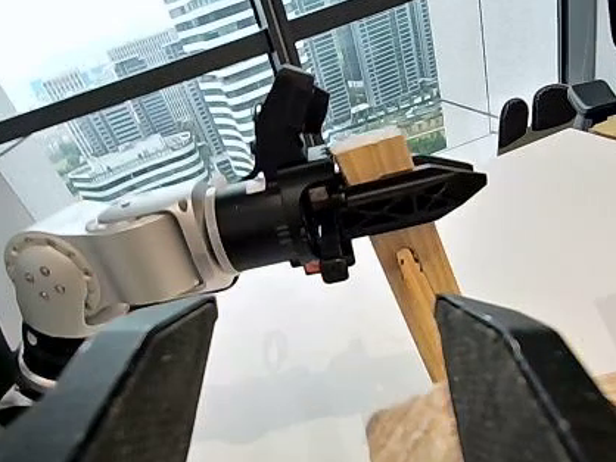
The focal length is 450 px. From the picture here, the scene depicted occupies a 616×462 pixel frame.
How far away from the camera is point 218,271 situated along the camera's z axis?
0.27 m

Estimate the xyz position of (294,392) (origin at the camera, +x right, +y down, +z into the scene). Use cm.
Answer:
(-1.3, 15.2, 40.8)

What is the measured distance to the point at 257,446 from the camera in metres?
0.37

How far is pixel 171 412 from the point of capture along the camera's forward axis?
0.244 feet

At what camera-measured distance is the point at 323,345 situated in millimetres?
451

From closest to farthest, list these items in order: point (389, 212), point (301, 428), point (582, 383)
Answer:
point (582, 383) → point (389, 212) → point (301, 428)

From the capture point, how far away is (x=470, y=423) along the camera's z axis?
0.255 ft

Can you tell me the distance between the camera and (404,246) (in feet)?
0.85

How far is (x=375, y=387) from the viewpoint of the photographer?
15.01 inches

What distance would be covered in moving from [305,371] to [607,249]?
12.88 inches

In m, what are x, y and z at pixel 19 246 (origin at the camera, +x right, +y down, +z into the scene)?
(-0.174, 0.010, 0.278)

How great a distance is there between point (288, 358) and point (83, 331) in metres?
0.22

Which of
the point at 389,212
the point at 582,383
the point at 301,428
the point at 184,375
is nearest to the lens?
the point at 582,383

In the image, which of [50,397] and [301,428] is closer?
[50,397]

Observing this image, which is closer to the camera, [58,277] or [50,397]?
[50,397]

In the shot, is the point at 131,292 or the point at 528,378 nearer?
the point at 528,378

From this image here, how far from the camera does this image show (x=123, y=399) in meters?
0.06

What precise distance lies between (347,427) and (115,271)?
0.22 metres

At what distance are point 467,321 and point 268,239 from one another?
0.18 m

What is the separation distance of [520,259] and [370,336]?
183 mm

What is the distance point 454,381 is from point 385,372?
0.32 meters

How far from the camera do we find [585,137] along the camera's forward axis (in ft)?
2.17

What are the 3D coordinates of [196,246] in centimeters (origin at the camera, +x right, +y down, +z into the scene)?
(-6.3, 0.9, 25.8)
